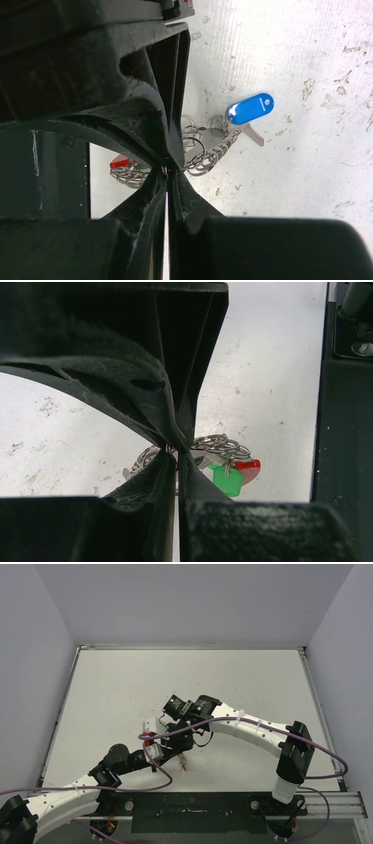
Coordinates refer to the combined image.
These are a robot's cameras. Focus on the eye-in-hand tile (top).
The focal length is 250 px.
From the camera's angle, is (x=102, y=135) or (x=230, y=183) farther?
(x=230, y=183)

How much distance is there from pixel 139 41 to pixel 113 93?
0.02 m

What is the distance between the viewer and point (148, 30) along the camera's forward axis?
0.197ft

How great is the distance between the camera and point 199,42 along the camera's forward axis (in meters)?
0.25

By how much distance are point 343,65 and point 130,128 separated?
9.51 inches

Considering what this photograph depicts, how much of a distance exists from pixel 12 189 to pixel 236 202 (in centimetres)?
28.8

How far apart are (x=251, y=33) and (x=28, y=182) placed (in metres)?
0.31

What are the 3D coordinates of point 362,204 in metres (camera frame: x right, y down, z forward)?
(0.202, 0.074, 0.301)

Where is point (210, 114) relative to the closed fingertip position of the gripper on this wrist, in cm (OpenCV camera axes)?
(3.7, -4.5, 12.3)

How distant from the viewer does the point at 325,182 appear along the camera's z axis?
0.963ft

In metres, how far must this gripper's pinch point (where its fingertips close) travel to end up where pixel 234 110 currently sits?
0.14

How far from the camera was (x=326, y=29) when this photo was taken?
239 mm

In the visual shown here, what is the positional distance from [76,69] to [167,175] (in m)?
0.09

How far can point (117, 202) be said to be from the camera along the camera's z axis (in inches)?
12.48

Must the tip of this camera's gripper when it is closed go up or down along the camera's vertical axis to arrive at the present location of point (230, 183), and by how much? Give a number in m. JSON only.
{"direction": "down", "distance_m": 0.033}

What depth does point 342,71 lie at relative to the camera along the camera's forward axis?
0.825ft

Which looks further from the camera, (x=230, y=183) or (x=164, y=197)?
(x=230, y=183)

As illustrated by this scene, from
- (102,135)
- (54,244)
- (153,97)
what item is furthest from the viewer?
(102,135)

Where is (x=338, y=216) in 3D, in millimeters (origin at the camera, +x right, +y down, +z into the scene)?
(180, 90, 308)

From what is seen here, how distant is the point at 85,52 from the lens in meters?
0.04

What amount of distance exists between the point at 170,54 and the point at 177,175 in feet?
0.18

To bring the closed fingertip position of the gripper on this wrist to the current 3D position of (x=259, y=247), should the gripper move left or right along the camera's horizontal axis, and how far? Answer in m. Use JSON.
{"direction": "right", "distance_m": 0.021}

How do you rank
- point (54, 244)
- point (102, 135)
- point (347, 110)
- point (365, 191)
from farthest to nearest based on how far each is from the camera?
1. point (365, 191)
2. point (347, 110)
3. point (102, 135)
4. point (54, 244)

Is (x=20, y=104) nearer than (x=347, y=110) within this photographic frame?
Yes

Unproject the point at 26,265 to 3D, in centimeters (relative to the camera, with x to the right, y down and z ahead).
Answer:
(-1.9, 1.5, 2.9)

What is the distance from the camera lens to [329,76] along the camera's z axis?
25.4 cm

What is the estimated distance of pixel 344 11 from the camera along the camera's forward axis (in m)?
0.23
